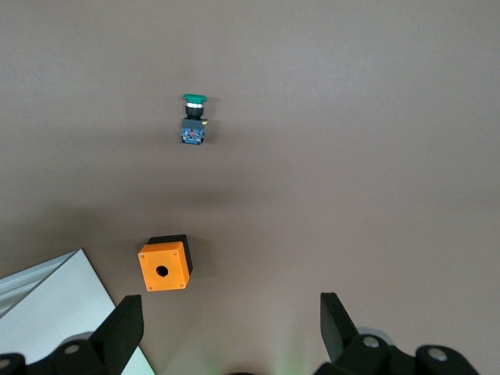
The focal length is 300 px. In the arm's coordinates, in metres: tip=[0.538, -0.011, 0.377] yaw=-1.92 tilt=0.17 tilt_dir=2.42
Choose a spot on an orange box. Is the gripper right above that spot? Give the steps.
Orange box: at (166, 262)
Spot straight below the gripper: (256, 164)
Offset right in the image ≈ -0.158 m
Offset up in the image ≈ -0.161 m
Image right, in the arm's axes = (cos(yaw), sin(yaw)) = (cos(-1.92), sin(-1.92)) = (-0.342, -0.940)
Image up, in the arm's axes = (-sin(yaw), cos(yaw)) = (0.940, -0.342)
Move = offset right * image right + offset up * image up = -0.158 * (-0.342, -0.940) + (-0.161) * (0.940, -0.342) = (-0.097, 0.204) m
Target = tip + move = (0.538, -0.011) + (-0.097, 0.204) = (0.441, 0.193) m
Distance to move = sqrt((-0.097)^2 + 0.204^2) = 0.226 m
Lined up (within 0.02 m)? 0.226 >= 0.02, so no
